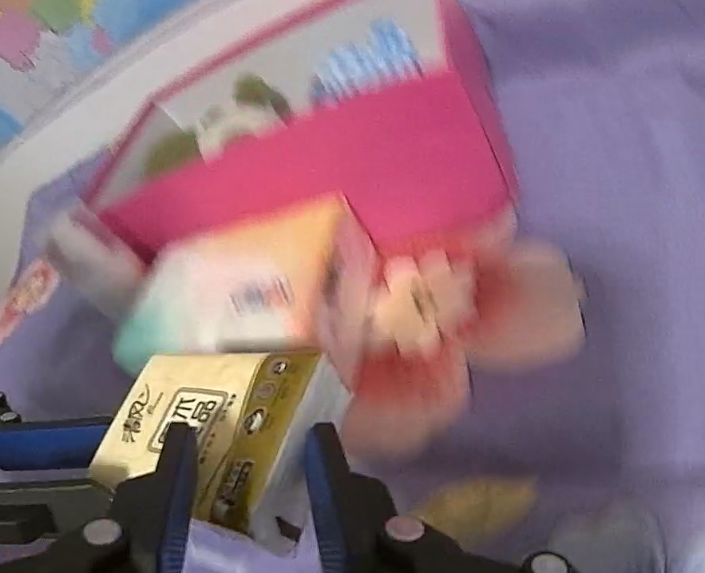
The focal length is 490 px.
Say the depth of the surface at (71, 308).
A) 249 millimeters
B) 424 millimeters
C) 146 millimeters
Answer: B
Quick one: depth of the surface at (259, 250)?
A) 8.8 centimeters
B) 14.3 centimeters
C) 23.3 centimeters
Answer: C
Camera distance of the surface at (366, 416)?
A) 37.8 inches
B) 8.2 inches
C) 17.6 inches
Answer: B
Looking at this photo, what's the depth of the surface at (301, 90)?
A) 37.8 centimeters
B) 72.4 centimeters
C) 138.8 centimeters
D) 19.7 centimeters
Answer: A
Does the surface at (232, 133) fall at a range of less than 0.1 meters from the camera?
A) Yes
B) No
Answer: B
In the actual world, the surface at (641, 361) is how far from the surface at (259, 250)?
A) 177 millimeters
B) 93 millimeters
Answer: A
